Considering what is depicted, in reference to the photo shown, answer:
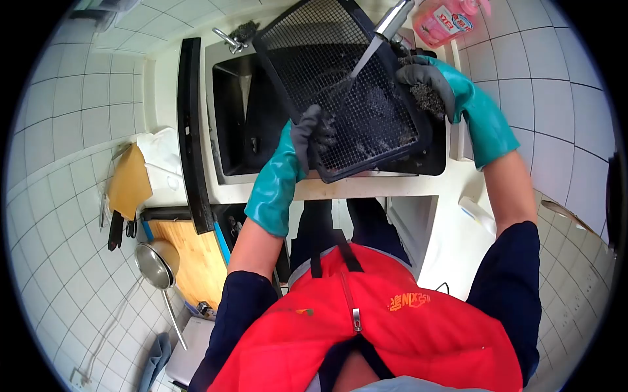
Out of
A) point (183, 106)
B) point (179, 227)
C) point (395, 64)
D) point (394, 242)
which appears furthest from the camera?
point (394, 242)

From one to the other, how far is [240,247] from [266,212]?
0.277 feet

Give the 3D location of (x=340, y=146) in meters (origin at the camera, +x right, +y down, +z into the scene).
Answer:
(0.056, -0.121, 0.418)

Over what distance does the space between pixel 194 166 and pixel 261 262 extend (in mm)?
335

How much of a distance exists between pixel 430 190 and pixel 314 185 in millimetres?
351

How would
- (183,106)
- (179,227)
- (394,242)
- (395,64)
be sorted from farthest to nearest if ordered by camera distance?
(394,242), (179,227), (183,106), (395,64)

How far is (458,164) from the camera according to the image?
1.574 feet

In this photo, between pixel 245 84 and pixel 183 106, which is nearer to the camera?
pixel 183 106

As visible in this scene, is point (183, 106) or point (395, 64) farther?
point (183, 106)

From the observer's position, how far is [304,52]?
34.7cm

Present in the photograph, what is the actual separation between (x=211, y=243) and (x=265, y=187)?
328mm

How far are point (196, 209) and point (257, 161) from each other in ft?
0.792

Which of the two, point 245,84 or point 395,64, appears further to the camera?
point 245,84

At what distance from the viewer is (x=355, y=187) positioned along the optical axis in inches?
21.15

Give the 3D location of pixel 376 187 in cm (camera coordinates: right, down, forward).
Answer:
(17.0, -4.2, 53.5)

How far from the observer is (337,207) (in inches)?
54.07

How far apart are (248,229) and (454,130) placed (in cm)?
58.0

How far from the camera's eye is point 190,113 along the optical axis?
0.436 m

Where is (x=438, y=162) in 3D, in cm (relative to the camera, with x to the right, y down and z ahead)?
(29.1, -9.5, 40.3)

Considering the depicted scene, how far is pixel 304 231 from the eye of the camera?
818 millimetres

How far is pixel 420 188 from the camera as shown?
532 millimetres

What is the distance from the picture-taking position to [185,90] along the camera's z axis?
1.360 ft

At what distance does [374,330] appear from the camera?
0.184m
